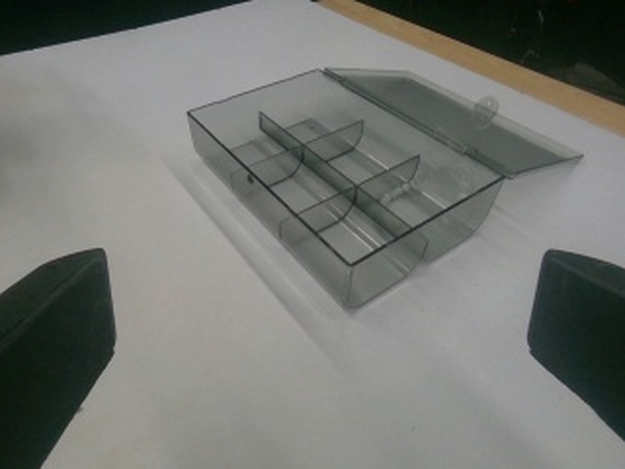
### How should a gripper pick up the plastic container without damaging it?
Grip the outer walls gently, avoiding the open lid.

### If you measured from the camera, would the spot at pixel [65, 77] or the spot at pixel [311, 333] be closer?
spot at pixel [311, 333]

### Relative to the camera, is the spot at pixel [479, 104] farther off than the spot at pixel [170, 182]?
Yes

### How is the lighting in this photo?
Rather dim, with soft shadows.

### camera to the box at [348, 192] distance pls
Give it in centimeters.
28.8

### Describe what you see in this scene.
A clear, grey-tinted plastic box with its hinged lid open sits on a white surface. Thin dividers split its inside into compartments. Two dark gripper fingers show at the left and right edges, and the background beyond the table is dark.

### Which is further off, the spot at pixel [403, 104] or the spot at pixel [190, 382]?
spot at pixel [403, 104]

